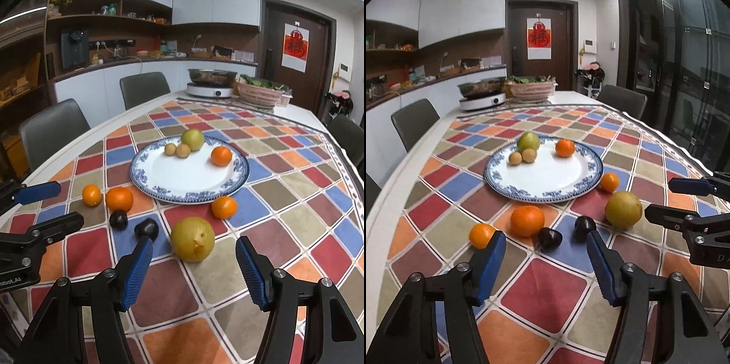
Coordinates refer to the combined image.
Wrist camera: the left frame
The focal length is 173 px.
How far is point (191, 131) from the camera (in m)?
0.339
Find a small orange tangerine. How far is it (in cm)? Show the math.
Pixel: (221, 156)
Endpoints: (210, 156), (232, 156)
Size in pixels = 232 − 210 = 22 px
Actual size ≈ 4.1 cm
Distance from the camera = focal length × actual size ÷ size in pixels = 173 × 4.1 ÷ 22 = 32.2 cm
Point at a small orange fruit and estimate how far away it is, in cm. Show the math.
Pixel: (224, 206)
Endpoints: (212, 213), (236, 202)
Size in pixels = √((236 − 212)² + (213 − 202)²) = 26 px
Actual size ≈ 3.6 cm
Distance from the camera = focal length × actual size ÷ size in pixels = 173 × 3.6 ÷ 26 = 24.0 cm
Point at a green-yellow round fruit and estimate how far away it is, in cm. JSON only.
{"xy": [192, 139], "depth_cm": 33.6}
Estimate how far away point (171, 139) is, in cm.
38.4
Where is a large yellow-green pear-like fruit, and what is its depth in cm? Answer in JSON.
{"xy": [193, 239], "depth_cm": 16.3}
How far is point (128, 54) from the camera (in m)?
1.241
